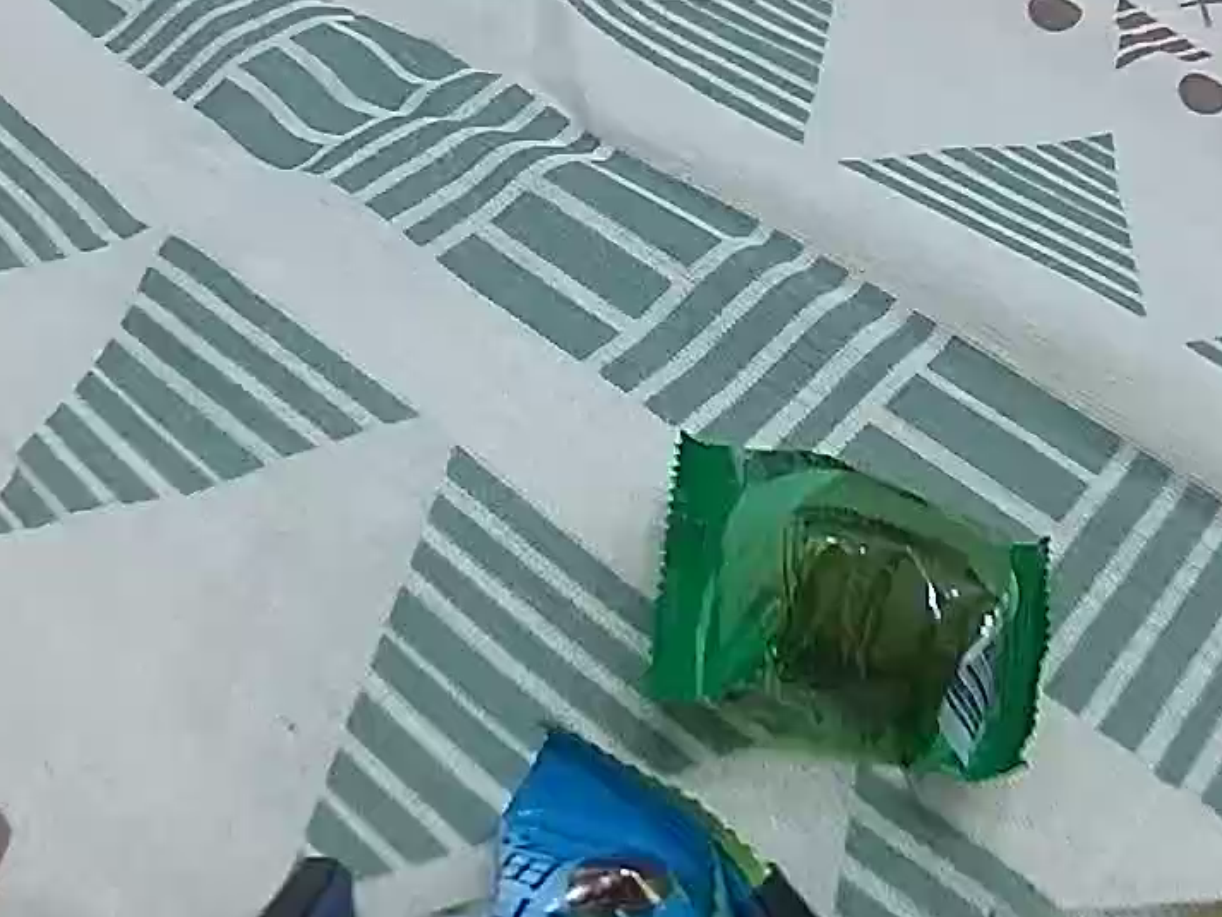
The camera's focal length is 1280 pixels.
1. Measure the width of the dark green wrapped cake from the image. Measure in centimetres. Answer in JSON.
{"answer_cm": 4.0}
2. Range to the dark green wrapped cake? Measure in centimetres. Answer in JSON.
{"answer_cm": 16.6}
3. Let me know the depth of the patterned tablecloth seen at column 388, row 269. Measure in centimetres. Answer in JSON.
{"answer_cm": 23.9}
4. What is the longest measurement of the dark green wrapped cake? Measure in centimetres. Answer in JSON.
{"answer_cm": 5.6}
